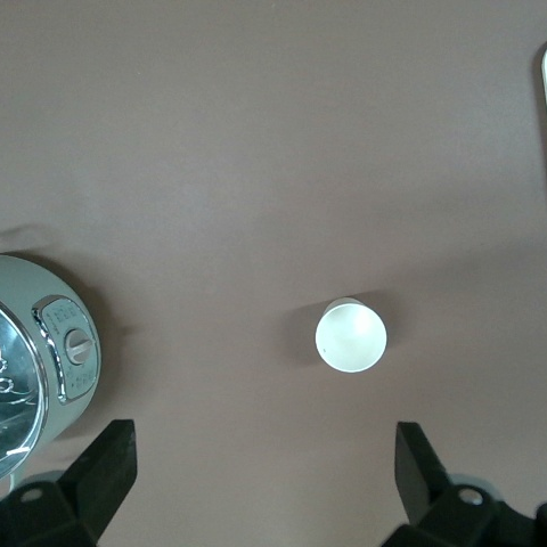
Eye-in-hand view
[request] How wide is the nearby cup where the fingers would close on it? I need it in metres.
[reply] 0.077 m
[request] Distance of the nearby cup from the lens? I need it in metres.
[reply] 0.488 m
